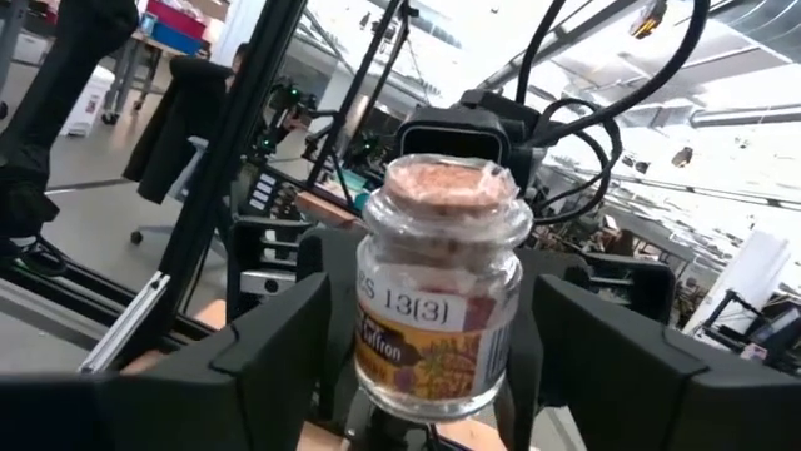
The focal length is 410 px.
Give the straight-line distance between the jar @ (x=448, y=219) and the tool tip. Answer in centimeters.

3 centimeters

